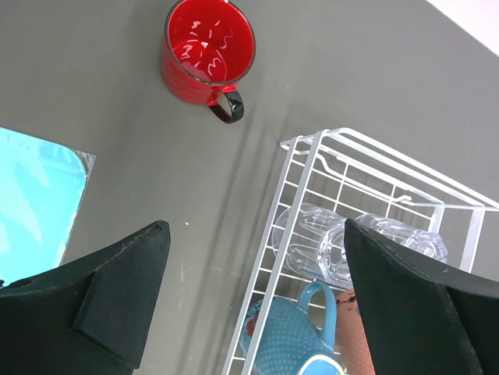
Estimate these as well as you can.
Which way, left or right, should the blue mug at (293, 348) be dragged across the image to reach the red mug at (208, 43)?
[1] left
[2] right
1
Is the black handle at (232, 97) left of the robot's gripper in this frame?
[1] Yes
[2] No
1
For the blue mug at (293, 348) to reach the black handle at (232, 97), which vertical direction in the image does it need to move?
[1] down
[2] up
2
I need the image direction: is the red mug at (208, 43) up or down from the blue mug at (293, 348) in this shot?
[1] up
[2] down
1
